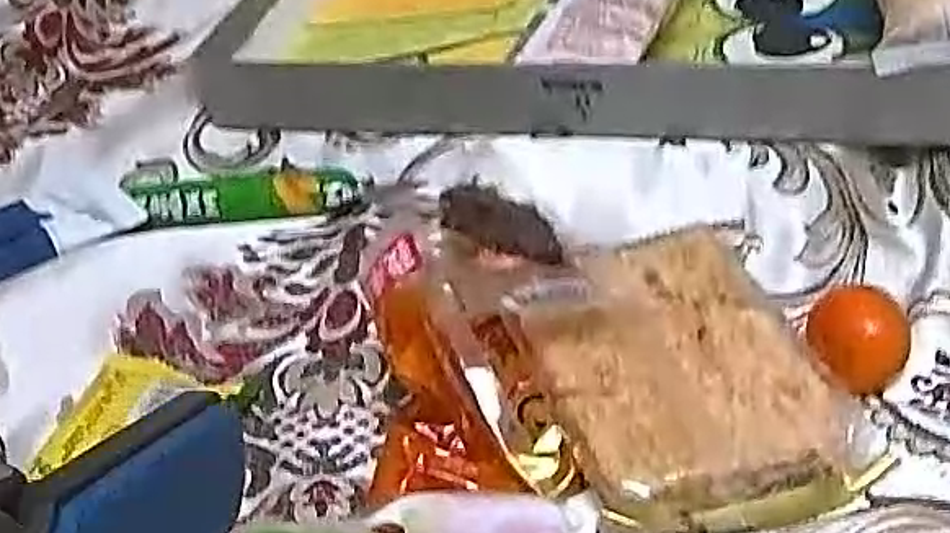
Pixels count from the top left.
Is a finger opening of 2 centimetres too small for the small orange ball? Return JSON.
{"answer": true}

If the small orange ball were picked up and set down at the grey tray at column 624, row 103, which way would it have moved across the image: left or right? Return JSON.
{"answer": "left"}

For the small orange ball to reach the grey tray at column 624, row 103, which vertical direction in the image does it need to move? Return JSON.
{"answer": "up"}

